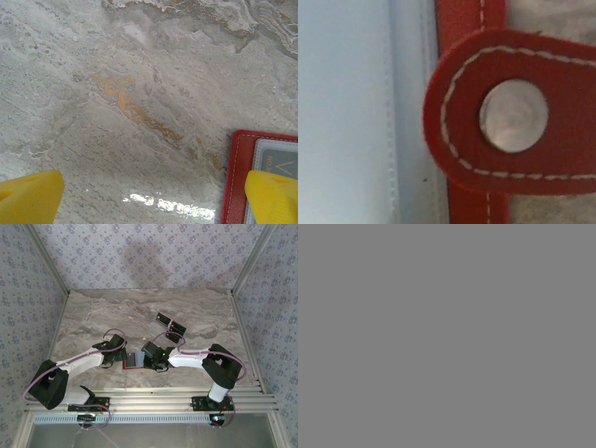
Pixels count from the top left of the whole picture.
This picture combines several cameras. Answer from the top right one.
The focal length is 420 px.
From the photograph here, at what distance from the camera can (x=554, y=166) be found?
0.072m

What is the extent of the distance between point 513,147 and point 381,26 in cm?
3.9

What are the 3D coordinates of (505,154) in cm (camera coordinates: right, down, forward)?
(0.9, 0.7, 7.0)

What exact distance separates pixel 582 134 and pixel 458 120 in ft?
0.068

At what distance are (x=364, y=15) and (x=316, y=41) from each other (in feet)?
0.042

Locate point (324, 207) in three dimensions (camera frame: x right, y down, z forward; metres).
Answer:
(-0.030, 0.023, 0.096)

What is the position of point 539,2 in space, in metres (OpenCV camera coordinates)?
(0.017, -0.020, 0.083)

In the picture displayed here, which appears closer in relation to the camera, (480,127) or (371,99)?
(480,127)

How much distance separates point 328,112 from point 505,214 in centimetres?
4.5

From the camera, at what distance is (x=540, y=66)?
0.068 m

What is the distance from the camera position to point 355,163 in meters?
0.093

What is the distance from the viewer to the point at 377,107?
9.0 centimetres

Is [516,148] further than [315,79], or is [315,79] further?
[315,79]

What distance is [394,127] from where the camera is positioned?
0.297ft

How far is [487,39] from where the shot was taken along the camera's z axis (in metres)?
0.066

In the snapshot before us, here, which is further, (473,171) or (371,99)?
(371,99)

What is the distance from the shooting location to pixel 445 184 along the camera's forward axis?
90mm

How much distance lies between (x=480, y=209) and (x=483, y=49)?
3.8 centimetres

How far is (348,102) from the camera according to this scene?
0.092 meters

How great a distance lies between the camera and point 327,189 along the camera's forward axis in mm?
96
